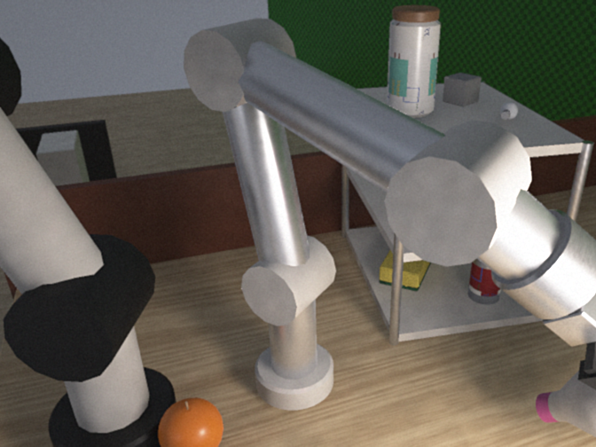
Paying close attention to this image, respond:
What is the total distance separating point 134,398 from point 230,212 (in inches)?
17.50

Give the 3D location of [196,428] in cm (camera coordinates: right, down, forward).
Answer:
(-10.9, 22.2, 61.8)

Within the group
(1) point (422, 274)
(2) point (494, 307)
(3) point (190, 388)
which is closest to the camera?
(3) point (190, 388)

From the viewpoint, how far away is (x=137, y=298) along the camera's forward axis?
61.7 centimetres

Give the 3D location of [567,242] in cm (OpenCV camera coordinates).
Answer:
(18.6, 1.3, 37.7)

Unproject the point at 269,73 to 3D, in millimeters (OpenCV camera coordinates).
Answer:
(-25, -135, 507)

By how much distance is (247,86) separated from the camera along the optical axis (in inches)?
20.81

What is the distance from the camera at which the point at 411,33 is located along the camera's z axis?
0.756m

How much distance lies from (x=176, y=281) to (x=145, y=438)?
14.56 inches

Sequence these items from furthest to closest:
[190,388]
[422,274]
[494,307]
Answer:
[422,274] → [494,307] → [190,388]

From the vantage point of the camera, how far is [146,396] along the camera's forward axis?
683mm

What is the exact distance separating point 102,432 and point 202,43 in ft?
1.442

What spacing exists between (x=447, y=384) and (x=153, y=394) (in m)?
0.376

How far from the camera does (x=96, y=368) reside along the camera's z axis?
1.896 feet

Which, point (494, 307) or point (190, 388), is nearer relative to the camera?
point (190, 388)

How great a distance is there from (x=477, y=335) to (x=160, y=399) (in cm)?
45.4

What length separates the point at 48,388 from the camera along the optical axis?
77.0cm

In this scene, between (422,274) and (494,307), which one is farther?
(422,274)

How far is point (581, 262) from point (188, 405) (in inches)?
17.59

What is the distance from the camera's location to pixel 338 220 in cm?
110.7

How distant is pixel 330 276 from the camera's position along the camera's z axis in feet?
2.220

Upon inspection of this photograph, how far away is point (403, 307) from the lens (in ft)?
2.845
